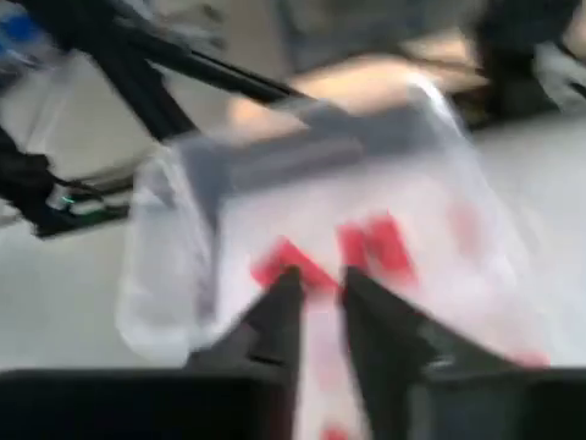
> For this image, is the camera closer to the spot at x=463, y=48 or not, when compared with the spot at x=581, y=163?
no
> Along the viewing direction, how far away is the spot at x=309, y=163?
18.1 in
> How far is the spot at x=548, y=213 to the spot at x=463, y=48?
10.6 in
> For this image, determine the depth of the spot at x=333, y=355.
14.1 in
